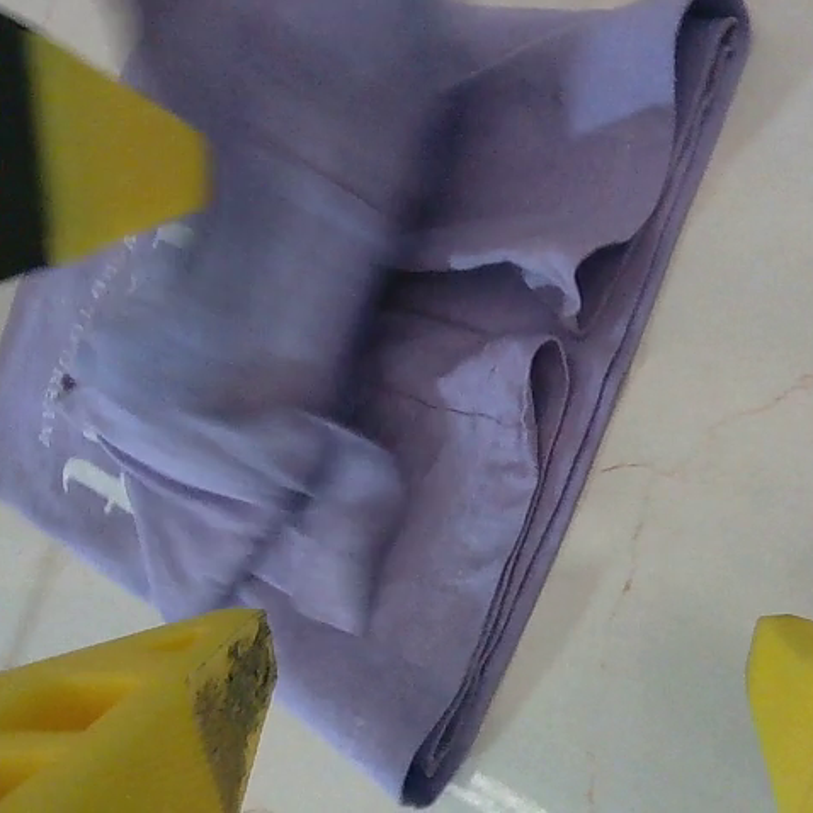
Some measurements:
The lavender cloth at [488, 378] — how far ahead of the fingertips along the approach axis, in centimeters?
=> 12.5 cm
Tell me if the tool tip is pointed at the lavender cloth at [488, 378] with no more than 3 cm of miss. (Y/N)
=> Y
